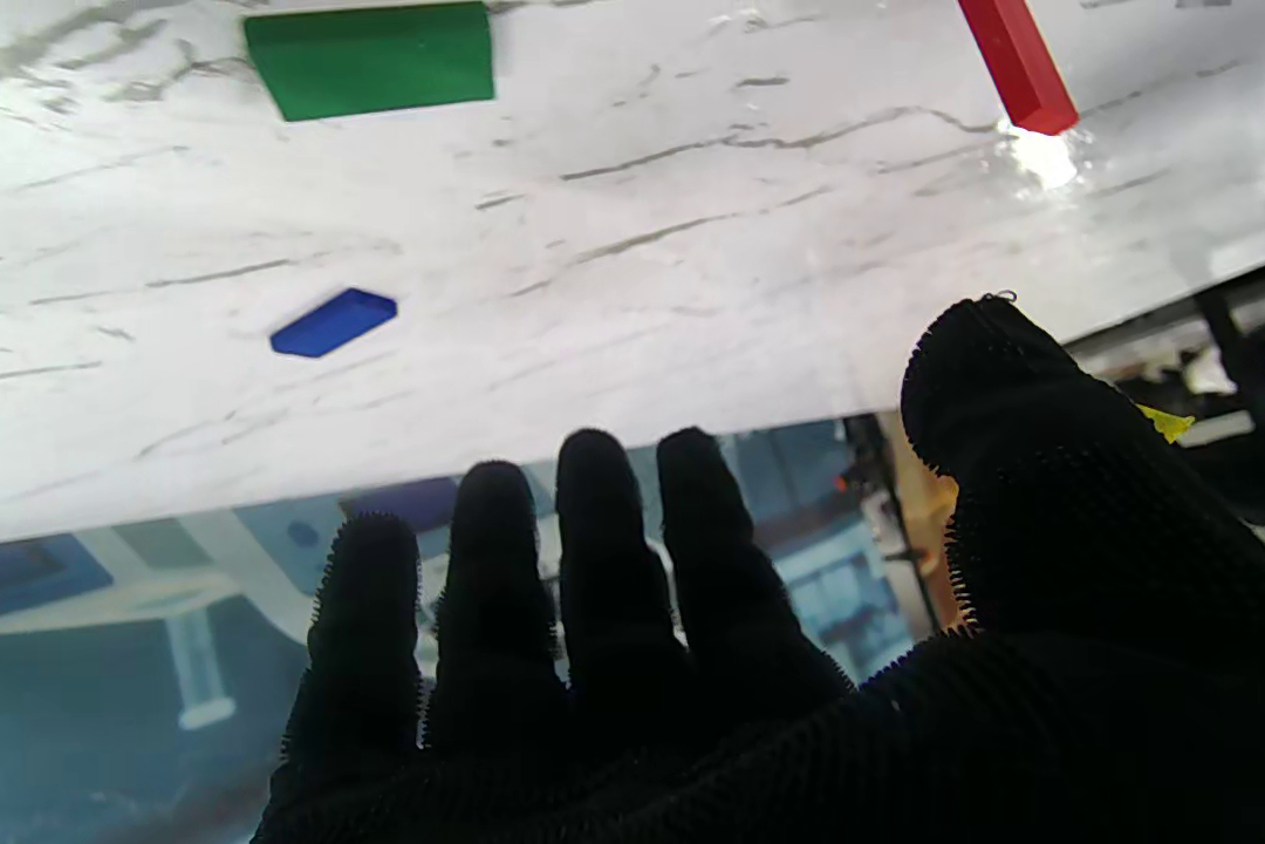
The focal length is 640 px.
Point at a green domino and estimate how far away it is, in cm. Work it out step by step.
Pixel: (356, 60)
Edges: (258, 70), (491, 50)
Apparent span = sqrt((491 - 258)**2 + (70 - 50)**2) = 234 px
Actual span ~ 4.2 cm
Distance = focal length * actual span / apparent span = 640 * 4.2 / 234 = 11.5 cm
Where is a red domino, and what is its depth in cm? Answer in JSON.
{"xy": [1012, 48], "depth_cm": 13.6}
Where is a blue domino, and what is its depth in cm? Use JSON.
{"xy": [356, 308], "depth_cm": 20.6}
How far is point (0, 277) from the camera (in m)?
0.147
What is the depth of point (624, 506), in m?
0.134
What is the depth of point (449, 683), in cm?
11.1
